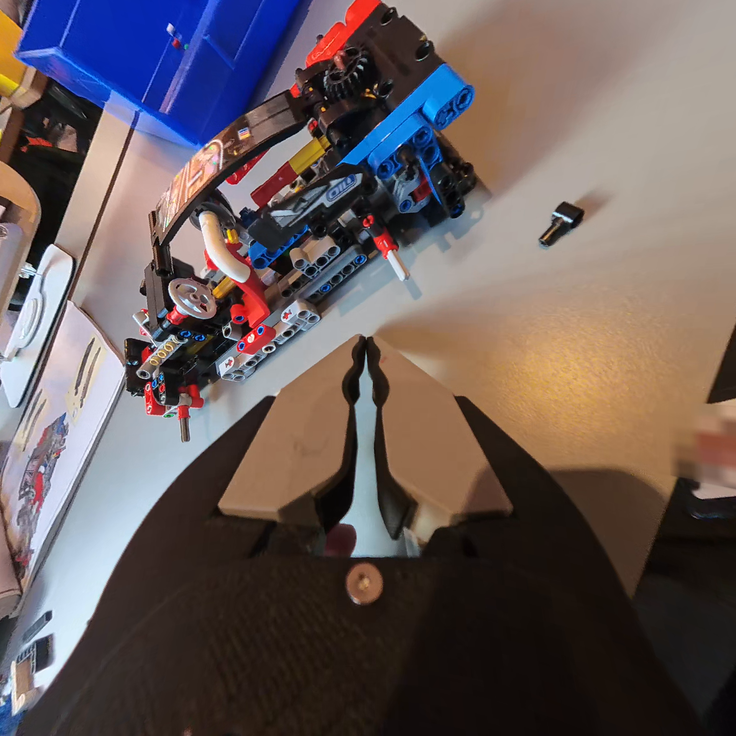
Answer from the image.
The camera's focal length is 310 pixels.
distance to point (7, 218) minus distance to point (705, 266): 24 cm.
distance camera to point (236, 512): 6 cm.
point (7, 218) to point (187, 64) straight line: 31 cm.
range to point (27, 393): 43 cm.
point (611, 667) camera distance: 4 cm.
